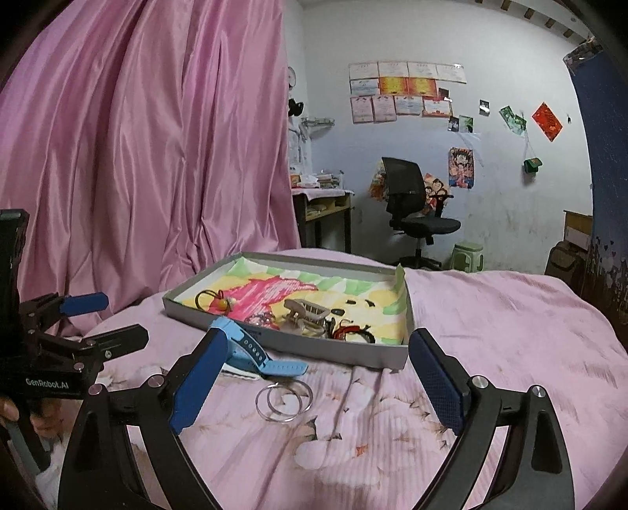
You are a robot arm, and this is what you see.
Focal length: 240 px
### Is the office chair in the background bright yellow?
No, it's black.

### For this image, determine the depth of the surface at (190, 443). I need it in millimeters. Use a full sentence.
The distance between the lens and the surface at (190, 443) is 128 millimetres.

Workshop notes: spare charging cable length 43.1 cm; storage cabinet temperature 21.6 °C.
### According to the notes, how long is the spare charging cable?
The spare charging cable is 43.1 cm long.

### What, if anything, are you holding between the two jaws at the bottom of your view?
The jaws at the bottom of the view are open and not holding anything.

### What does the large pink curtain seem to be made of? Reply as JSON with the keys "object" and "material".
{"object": "pink curtain", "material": "fabric"}

